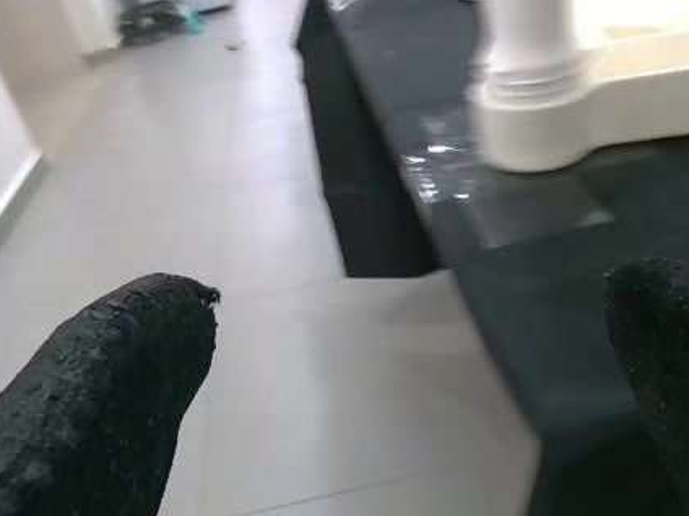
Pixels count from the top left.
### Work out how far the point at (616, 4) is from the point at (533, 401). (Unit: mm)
337 millimetres

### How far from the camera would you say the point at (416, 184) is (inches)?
Its depth is about 12.9 inches.

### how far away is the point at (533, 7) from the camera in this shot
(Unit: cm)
The depth is 27.0 centimetres.

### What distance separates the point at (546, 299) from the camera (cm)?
23.8 centimetres or so.

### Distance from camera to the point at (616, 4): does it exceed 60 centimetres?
nope

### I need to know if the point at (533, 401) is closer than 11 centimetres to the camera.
nope

